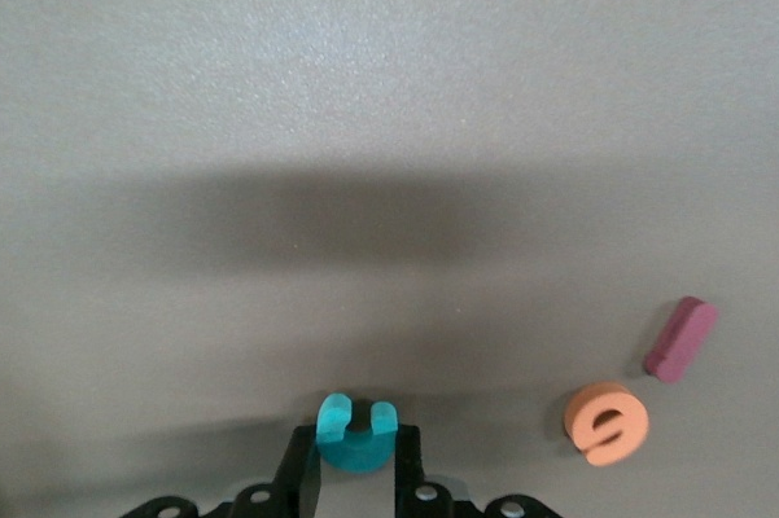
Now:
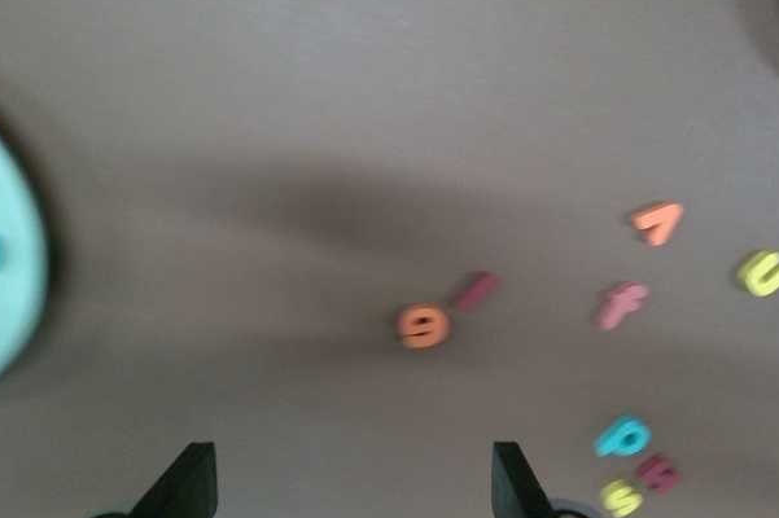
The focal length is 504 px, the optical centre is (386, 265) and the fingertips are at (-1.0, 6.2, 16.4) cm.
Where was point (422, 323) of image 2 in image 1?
[606, 421]
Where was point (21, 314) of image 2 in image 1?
out of view
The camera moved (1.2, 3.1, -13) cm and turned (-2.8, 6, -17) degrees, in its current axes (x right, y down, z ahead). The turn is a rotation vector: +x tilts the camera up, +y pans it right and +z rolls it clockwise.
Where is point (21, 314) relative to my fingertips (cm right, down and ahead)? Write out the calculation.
Same point in image 1: out of view, so can't triangulate
Estimated depth ≈ 25.6 cm
Right of the camera ≈ -18.8 cm
Down from the camera ≈ 2.5 cm
From the fingertips = (right, down, depth) − fingertips = (-18.8, 2.5, 25.6) − (-1.0, 6.2, 16.4) = (-17.8, -3.7, 9.2) cm
Between the fingers? no
